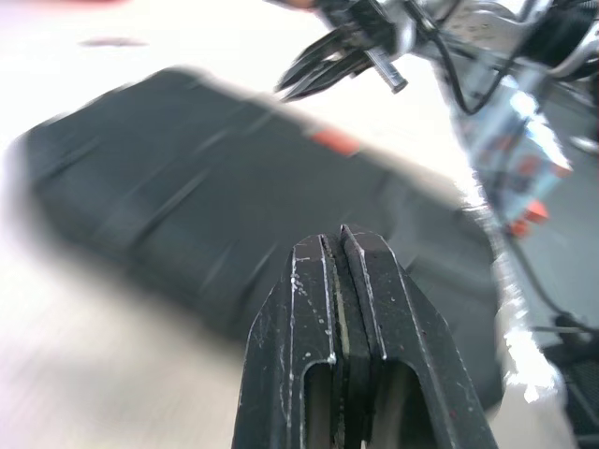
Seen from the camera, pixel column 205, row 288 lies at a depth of 7.0 in.
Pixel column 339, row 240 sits 3.6 in from the camera.
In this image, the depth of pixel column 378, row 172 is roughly 11.5 in.
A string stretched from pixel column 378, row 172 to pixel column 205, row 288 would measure 6.8 in.
